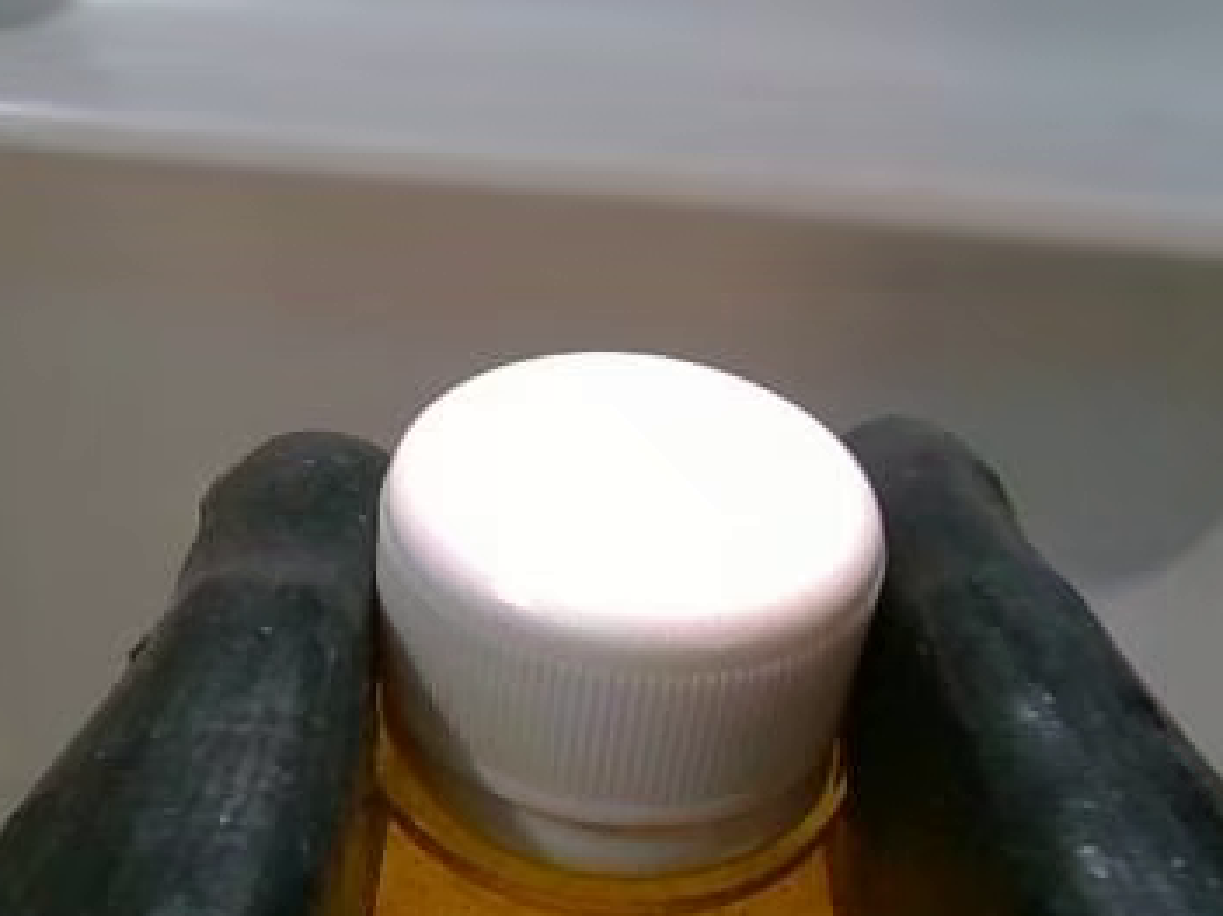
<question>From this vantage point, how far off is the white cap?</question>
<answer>around 7.0cm</answer>
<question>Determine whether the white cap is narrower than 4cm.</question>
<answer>yes</answer>
